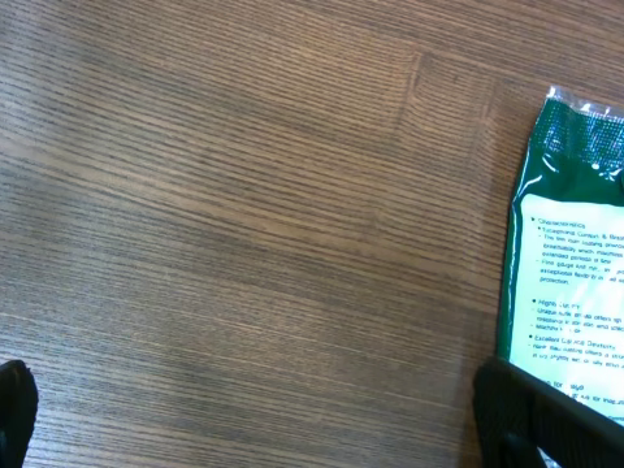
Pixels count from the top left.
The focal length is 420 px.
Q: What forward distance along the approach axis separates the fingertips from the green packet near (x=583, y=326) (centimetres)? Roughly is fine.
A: ~7 centimetres
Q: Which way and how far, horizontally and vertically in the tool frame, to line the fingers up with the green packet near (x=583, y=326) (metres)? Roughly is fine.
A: Right 0.14 metres, then down 0.04 metres
